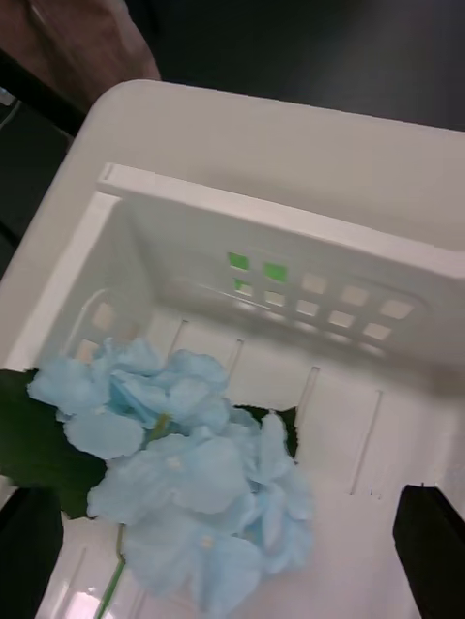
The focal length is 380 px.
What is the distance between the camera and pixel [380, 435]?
27 cm

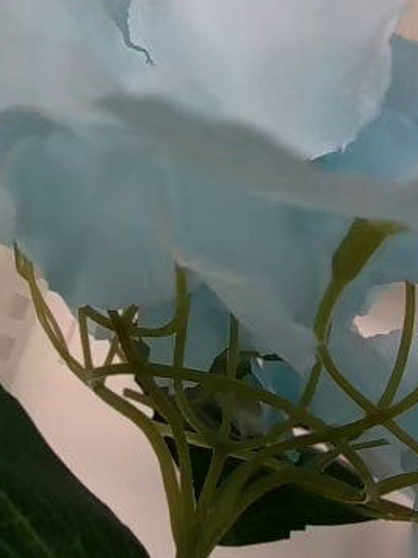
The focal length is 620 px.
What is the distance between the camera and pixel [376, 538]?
32 cm

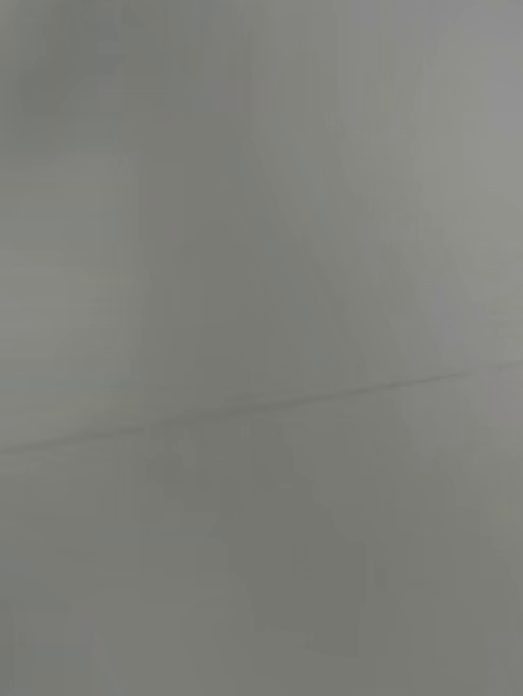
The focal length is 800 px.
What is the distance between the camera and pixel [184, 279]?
50 cm

